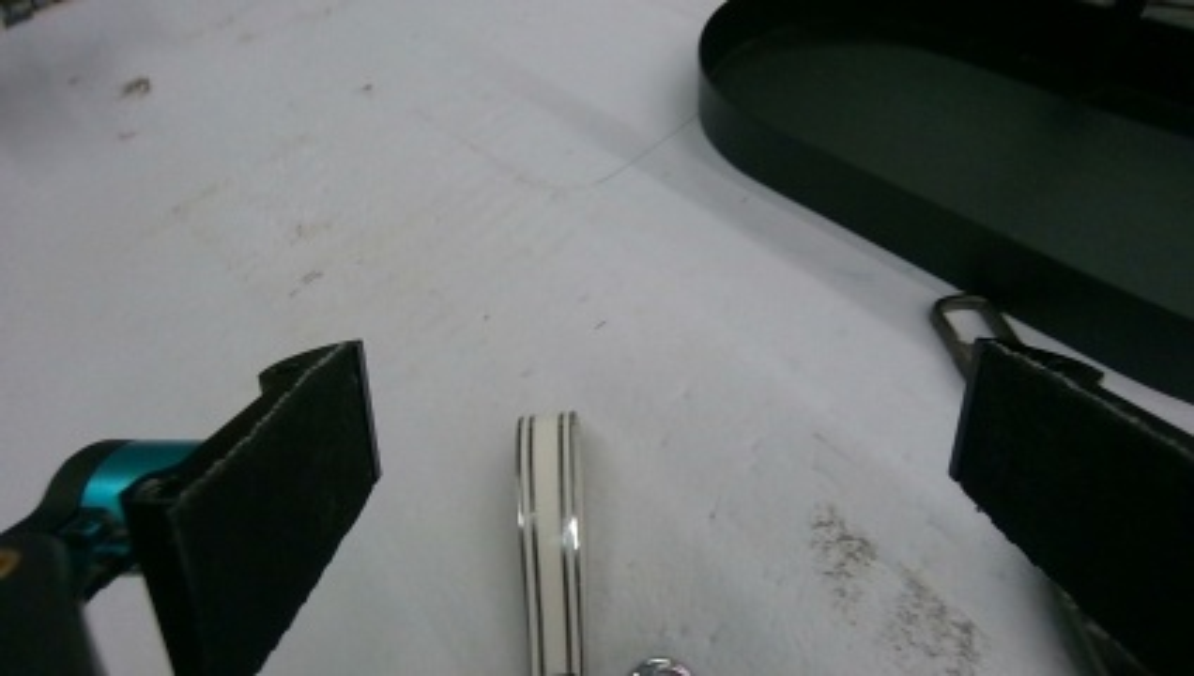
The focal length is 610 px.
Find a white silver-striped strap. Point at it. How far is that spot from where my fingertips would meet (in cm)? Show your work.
Where the fingertips would meet: at (644, 372), depth ~ 11.2 cm
White silver-striped strap: at (550, 468), depth ~ 17.5 cm
Ahead = object depth - fingertip depth = 17.5 - 11.2 = 6.3 cm
Right of the fingertips ~ -2.2 cm
Down from the fingertips ~ 3.1 cm
Total distance = sqrt(ahead**2 + right**2 + down**2) = sqrt(6.3**2 + (-2.2)**2 + 3.1**2) = 7.4 cm
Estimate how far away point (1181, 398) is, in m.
0.19
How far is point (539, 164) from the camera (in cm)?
28.8
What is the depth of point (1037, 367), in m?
0.08
